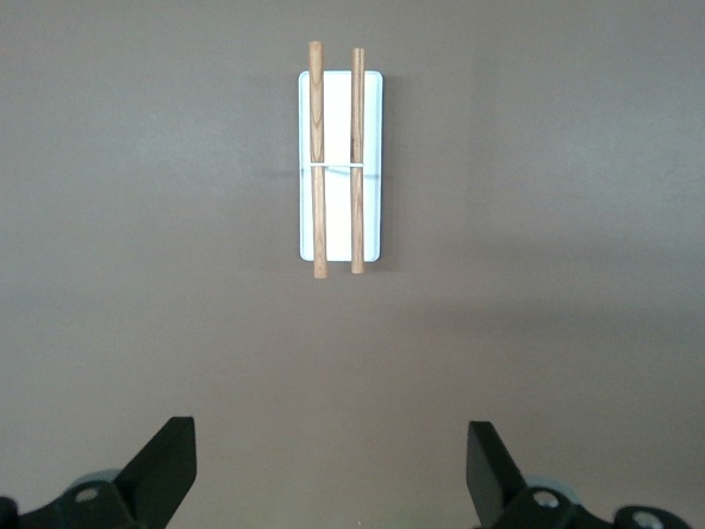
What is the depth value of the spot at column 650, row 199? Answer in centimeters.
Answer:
Roughly 59.0 centimeters.
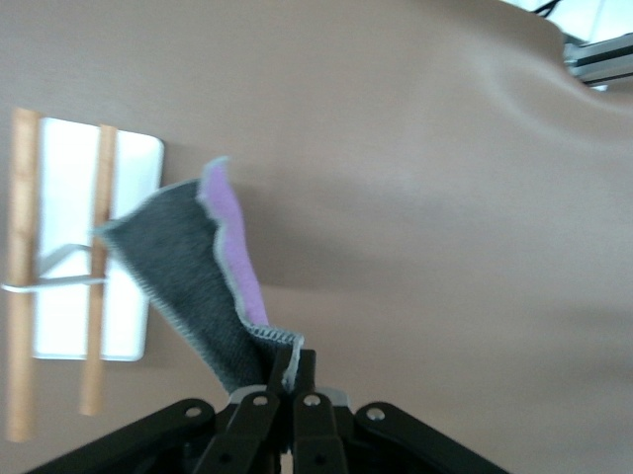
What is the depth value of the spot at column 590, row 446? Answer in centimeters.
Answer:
Roughly 64.8 centimeters.
